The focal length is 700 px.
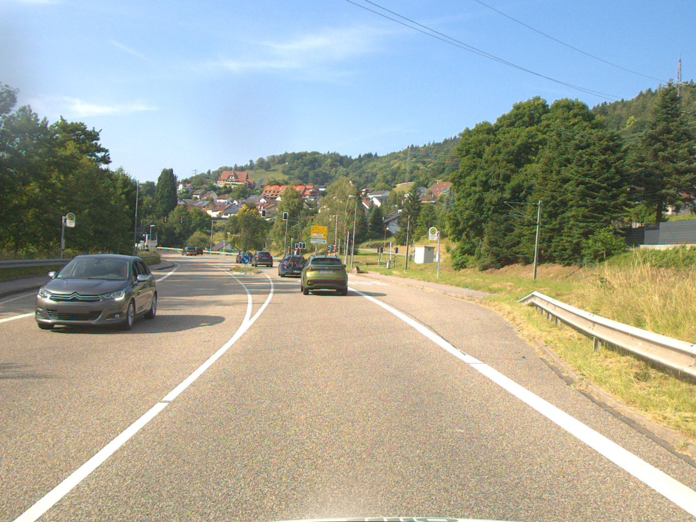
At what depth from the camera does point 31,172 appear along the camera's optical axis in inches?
1601

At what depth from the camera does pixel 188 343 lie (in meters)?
12.4

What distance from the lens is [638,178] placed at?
225 feet

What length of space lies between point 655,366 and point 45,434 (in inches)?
268

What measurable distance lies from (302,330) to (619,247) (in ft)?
178

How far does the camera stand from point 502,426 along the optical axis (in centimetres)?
635

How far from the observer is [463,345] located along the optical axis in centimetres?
1248

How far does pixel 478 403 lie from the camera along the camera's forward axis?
7451mm

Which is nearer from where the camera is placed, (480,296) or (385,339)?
(385,339)

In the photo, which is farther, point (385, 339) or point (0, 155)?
point (0, 155)

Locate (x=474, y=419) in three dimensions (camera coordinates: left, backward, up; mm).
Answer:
(-1202, -6670, -1441)

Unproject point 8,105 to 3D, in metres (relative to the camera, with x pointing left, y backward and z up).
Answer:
(16.73, -34.99, 7.32)

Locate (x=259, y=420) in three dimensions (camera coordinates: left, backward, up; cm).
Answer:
(84, -669, -144)

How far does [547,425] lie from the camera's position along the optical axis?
6.54 metres

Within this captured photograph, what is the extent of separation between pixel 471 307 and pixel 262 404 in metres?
15.8

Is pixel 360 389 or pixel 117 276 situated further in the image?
pixel 117 276

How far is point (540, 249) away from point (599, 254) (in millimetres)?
10690

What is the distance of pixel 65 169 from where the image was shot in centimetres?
4281

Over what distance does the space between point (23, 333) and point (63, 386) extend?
6007 millimetres

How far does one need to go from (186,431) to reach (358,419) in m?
1.57

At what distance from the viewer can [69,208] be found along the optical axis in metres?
44.2

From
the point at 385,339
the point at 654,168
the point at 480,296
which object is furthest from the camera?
the point at 654,168

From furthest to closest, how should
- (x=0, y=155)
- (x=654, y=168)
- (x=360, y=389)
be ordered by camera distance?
(x=654, y=168) > (x=0, y=155) > (x=360, y=389)
